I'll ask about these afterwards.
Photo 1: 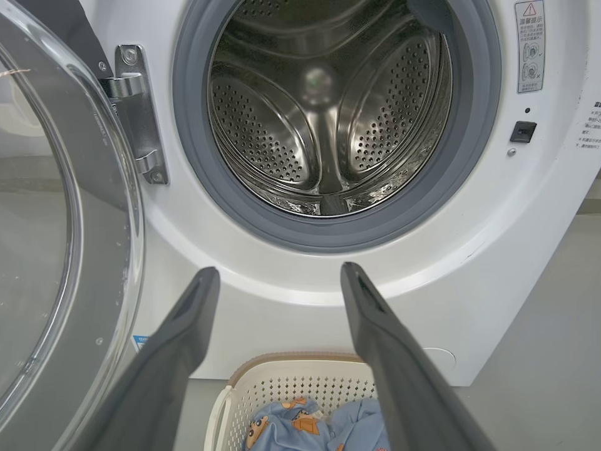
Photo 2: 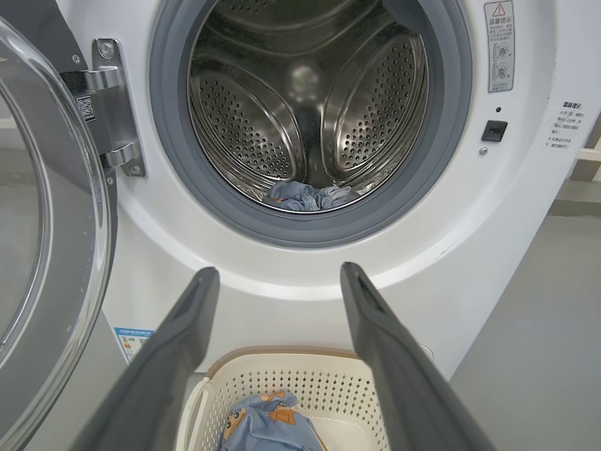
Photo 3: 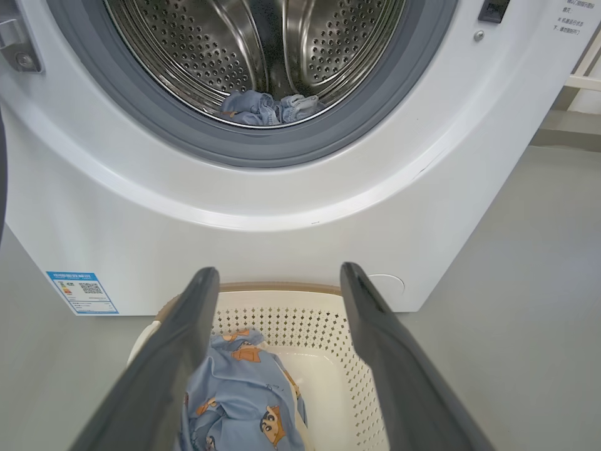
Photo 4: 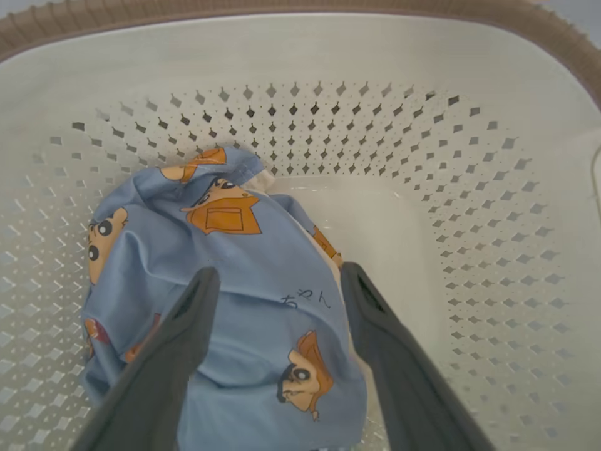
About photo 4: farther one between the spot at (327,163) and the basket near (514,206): The spot at (327,163)
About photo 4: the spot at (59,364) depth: 0.154 m
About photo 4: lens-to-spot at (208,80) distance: 0.147 m
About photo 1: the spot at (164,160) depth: 0.326 m
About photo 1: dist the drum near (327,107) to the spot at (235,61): 0.196 m
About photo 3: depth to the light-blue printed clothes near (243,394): 0.363 m
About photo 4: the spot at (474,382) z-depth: 0.200 m
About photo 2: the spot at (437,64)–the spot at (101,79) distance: 0.320 m
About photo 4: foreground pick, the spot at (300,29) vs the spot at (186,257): The spot at (300,29)
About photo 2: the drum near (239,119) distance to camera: 0.622 m
